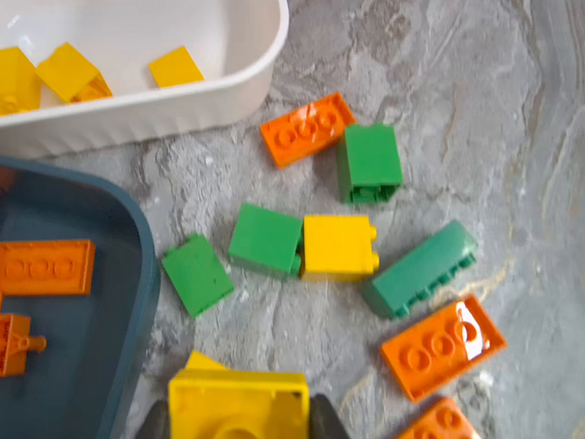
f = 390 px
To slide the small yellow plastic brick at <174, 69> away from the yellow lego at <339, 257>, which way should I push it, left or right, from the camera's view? left
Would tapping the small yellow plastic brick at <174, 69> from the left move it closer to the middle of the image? yes
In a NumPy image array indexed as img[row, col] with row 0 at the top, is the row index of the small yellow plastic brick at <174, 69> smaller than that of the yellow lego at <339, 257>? yes
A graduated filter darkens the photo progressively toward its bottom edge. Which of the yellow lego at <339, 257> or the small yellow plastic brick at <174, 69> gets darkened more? the yellow lego
